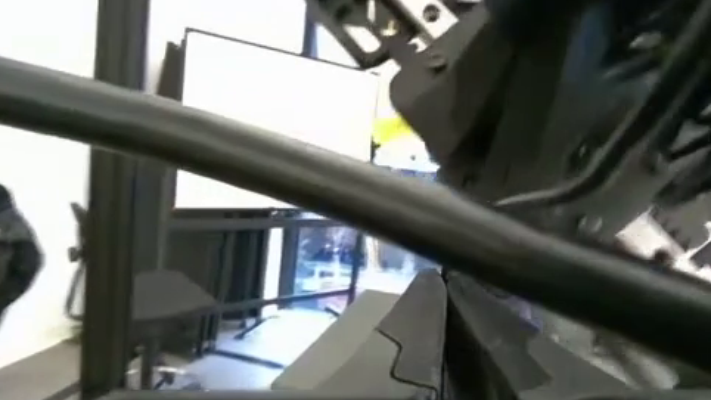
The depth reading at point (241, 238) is 2.86 m.
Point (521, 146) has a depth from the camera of 0.10 m.
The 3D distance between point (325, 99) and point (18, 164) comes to 1.56 m.
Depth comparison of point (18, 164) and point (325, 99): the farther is point (325, 99).
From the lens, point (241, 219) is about 2.75 m away.
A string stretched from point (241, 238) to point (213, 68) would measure 0.97 m.
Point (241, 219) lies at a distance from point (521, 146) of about 2.73 m.
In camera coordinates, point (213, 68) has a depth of 2.45 m.
